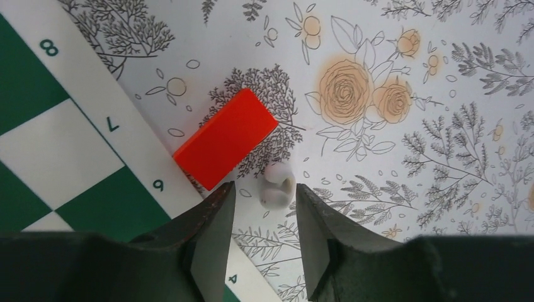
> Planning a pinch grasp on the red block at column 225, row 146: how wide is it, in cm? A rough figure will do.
3 centimeters, roughly.
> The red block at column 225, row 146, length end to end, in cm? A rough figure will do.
It measures roughly 5 centimeters.
